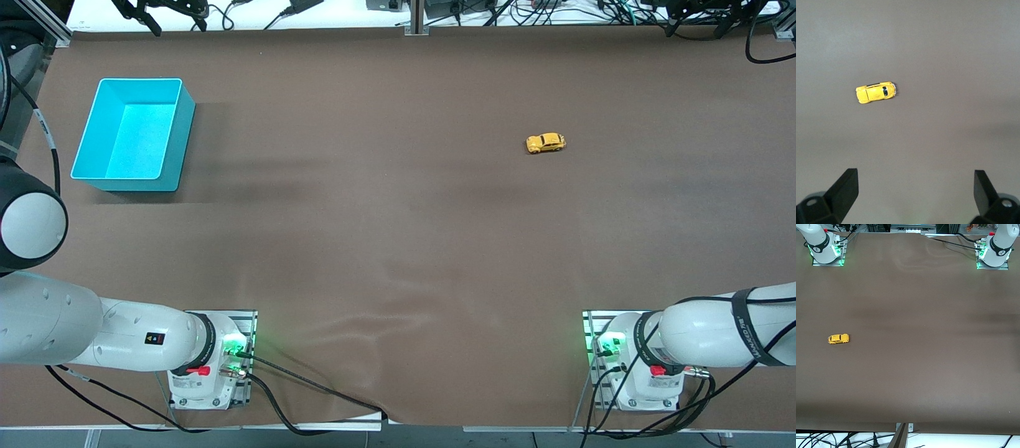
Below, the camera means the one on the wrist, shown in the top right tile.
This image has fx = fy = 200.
Question: I need the approach-axis distance from the fingertips to the car located at [876, 93]. Tell me briefly.
Answer: 36.1cm more.

Question: For alignment with the car located at [876, 93], how should the TCP move sideways and vertically in the tool frame? Reply in plain English.
Answer: 12.9cm to the left and 4.0cm up in the end effector's frame.

